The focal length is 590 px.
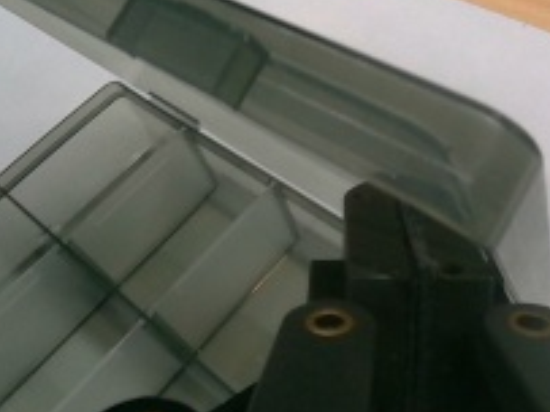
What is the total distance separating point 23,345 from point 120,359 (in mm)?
57

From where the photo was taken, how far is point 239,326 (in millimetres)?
228

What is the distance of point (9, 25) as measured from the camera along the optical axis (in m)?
0.378

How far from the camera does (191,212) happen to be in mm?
262

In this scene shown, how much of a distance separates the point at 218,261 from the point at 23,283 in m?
0.068

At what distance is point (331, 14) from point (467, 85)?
0.092 metres

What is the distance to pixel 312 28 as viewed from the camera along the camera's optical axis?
32.0cm

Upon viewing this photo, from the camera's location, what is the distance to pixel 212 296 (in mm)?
216

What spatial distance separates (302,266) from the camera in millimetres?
236

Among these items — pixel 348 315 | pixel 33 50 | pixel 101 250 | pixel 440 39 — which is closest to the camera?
pixel 348 315

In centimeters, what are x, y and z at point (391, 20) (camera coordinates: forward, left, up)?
(31.1, -6.3, 10.0)

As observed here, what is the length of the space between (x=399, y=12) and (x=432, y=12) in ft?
0.058

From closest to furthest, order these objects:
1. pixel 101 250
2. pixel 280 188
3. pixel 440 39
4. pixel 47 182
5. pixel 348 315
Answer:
pixel 348 315 < pixel 280 188 < pixel 101 250 < pixel 47 182 < pixel 440 39

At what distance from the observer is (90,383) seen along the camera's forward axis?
187 millimetres

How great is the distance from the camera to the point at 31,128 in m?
0.322

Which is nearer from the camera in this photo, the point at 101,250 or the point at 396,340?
the point at 396,340

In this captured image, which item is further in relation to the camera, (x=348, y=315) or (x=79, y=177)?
(x=79, y=177)

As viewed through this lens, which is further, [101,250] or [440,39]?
[440,39]

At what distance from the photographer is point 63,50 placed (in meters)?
0.354

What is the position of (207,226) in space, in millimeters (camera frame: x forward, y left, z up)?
(259, 28, -9)

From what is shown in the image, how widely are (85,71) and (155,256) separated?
0.138 meters

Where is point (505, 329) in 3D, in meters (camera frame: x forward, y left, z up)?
(0.069, -0.028, -0.015)

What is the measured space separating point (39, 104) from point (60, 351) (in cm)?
15.0
